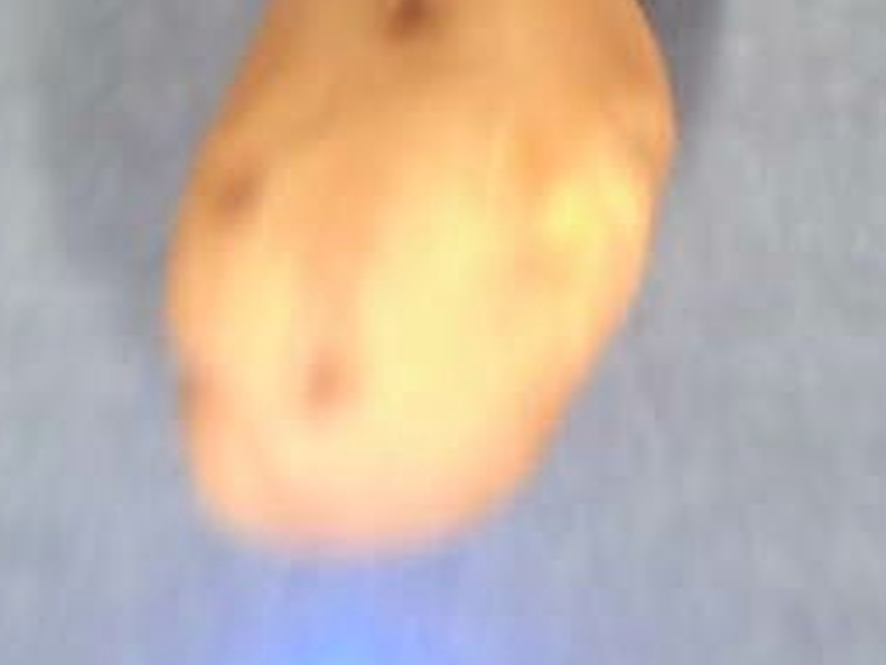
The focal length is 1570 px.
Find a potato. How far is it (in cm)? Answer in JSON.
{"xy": [428, 173], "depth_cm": 19.4}
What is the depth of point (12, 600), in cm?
9.7
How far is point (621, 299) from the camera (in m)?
0.212
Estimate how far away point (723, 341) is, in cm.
24.8
